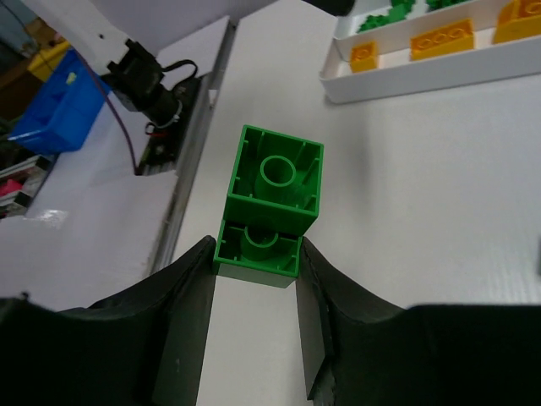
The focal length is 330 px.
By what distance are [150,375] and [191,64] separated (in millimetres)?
751

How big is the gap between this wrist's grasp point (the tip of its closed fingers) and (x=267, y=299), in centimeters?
21.3

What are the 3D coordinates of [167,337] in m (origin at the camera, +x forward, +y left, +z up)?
(0.073, 0.023, -0.029)

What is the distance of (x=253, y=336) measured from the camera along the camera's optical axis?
33.4cm

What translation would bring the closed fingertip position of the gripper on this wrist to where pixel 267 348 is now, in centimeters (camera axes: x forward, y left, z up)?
(17.1, -0.3, -11.9)

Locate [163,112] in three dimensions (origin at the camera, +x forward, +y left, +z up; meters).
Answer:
(0.576, 0.187, 0.168)

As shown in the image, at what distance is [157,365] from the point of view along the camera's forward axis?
6.6 centimetres

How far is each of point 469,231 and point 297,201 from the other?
0.712 ft

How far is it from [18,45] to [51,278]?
4689 mm

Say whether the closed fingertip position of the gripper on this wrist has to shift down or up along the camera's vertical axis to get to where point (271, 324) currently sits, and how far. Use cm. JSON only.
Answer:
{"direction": "down", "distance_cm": 9.9}

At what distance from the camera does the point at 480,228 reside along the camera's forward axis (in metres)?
0.277

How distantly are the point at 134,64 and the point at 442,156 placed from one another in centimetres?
45.5

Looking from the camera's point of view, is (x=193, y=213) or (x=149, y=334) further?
(x=193, y=213)

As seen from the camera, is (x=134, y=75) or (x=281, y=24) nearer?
(x=134, y=75)

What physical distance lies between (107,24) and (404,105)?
0.430 m

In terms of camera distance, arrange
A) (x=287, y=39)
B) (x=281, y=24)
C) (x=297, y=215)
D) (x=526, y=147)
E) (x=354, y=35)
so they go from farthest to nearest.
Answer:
(x=281, y=24) > (x=287, y=39) > (x=354, y=35) > (x=526, y=147) > (x=297, y=215)

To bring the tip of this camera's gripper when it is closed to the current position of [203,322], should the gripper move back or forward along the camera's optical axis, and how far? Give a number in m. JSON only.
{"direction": "back", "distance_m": 0.037}

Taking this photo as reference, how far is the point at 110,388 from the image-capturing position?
0.054m

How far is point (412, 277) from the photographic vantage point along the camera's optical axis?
0.285m

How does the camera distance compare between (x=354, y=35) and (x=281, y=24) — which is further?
(x=281, y=24)

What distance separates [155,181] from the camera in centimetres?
56.0

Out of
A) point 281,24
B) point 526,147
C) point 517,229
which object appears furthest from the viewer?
point 281,24

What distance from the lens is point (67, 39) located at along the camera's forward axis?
46.3 centimetres

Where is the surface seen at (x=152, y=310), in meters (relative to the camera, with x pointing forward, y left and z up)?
(0.069, 0.025, -0.022)

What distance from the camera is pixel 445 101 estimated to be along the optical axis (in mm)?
355

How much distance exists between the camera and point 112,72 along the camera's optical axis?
1.607ft

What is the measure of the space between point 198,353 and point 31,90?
4743 mm
